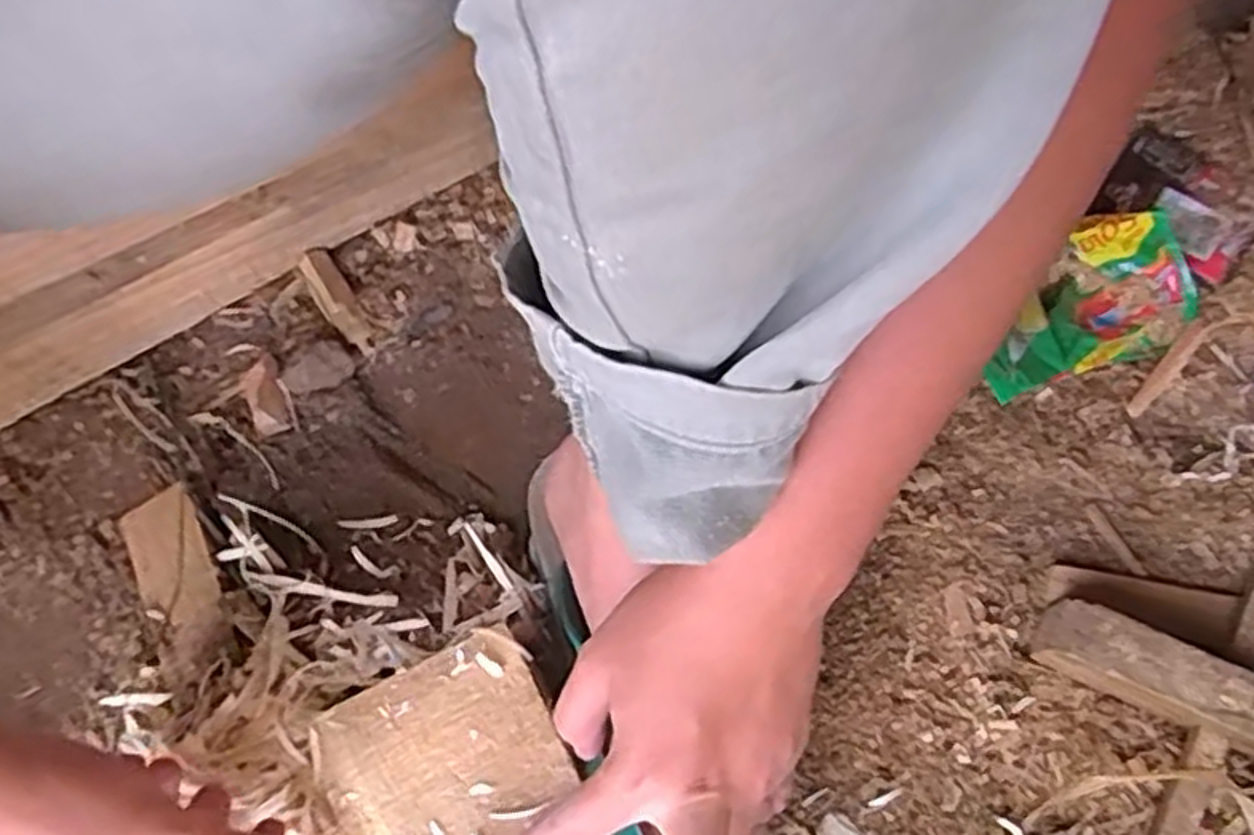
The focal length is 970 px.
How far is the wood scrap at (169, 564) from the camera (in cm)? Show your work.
Opposite edges: (158, 492), (204, 624)
Physical size ≈ 6.8 cm
Size in pixels = √((204 - 158)² + (624 - 492)²) = 140 px
Distance = focal length × physical size / size in pixels = 970 × 6.8 / 140 = 47.1 cm
